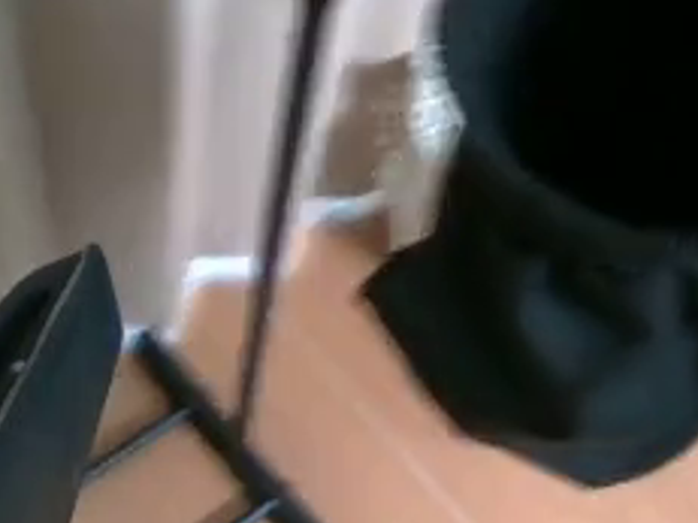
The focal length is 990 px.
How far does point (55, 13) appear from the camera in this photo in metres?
0.878

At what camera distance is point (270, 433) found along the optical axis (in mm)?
1297

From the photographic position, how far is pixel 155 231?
114.5 cm

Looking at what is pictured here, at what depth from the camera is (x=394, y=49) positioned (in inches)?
49.83

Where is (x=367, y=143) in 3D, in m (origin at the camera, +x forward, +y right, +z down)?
(1.399, 0.028, -0.164)

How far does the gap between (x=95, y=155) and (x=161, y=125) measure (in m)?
0.086

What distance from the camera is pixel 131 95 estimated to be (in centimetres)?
96.4

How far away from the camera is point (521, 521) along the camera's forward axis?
127.1 cm

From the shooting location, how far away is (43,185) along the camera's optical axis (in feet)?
3.491

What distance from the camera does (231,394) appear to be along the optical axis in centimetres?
132.0

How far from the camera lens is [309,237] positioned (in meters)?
1.500

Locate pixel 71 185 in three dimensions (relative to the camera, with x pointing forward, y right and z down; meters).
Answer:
(1.071, -0.294, -0.078)

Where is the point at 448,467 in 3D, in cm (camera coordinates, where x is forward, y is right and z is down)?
(130.5, 13.6, 27.9)
